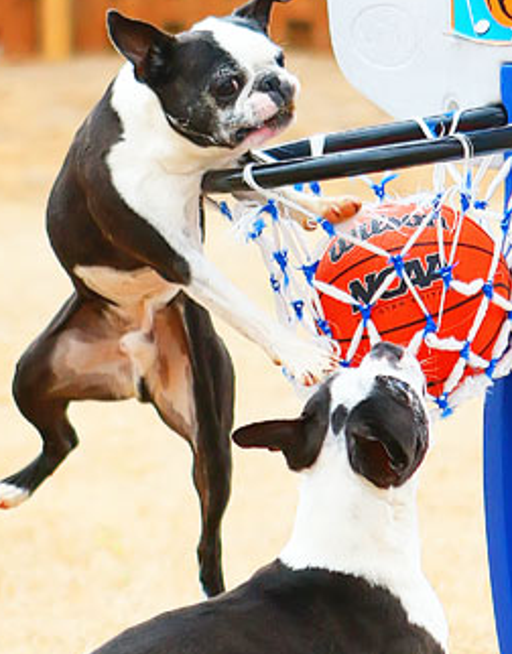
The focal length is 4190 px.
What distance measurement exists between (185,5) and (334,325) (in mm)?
17892

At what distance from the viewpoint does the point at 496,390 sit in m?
5.94

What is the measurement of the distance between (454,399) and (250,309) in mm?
720

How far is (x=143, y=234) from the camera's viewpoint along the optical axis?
192 inches

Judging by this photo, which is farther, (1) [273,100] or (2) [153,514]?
(2) [153,514]

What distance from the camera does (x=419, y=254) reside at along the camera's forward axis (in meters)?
5.48

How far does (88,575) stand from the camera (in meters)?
10.3

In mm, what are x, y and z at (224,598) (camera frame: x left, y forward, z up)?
(39, 5244, -339)

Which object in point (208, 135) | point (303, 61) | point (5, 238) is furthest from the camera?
point (303, 61)

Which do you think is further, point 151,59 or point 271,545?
point 271,545

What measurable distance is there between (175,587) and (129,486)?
6.58ft

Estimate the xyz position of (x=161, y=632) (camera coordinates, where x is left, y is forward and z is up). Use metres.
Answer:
(0.12, 5.13, -0.37)

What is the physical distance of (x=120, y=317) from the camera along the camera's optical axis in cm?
520

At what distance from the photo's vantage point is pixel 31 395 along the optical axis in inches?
204

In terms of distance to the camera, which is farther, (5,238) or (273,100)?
(5,238)

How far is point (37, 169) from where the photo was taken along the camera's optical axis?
2105cm

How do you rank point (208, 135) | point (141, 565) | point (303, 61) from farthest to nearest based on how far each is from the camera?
point (303, 61) → point (141, 565) → point (208, 135)

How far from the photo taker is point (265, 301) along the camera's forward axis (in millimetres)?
16304

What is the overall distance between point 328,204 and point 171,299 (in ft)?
1.10

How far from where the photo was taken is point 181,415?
207 inches

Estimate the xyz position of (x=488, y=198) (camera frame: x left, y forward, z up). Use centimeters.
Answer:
(-32, 574, 18)

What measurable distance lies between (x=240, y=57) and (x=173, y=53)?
0.26ft

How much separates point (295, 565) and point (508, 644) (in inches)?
32.7
